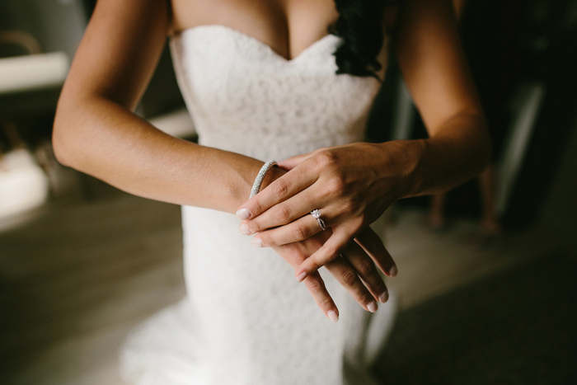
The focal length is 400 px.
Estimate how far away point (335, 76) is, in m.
0.502
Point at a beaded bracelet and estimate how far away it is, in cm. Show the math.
Location: (260, 178)
Edges: (249, 198), (270, 161)
Size in the image = sqrt((270 - 249)^2 + (198 - 161)^2) = 43 px
Physical size: about 4.2 cm
Depth = focal length * physical size / size in the image = 400 * 4.2 / 43 = 39.1 cm
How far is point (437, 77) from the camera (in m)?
0.520
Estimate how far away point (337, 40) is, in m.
0.497
